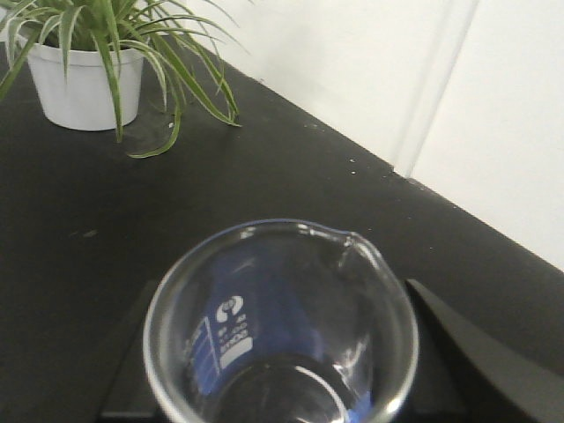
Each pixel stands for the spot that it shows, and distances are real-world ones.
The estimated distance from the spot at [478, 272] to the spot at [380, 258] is 51.0 centimeters.
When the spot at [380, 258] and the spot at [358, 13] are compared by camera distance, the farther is the spot at [358, 13].
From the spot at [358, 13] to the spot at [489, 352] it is 76.5 centimeters.
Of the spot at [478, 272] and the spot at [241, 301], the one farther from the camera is the spot at [478, 272].
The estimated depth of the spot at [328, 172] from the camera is 71.8 centimeters.
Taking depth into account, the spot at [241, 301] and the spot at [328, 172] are 61.9 centimeters apart.
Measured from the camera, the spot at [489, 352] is 8.5 centimeters away.
